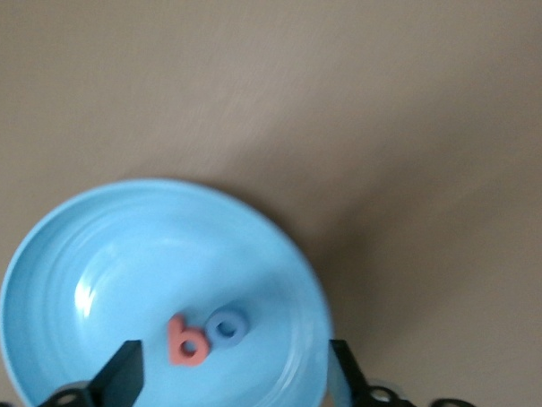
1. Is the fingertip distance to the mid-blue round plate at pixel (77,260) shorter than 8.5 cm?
No.
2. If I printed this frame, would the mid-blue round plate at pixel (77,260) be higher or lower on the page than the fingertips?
Higher.
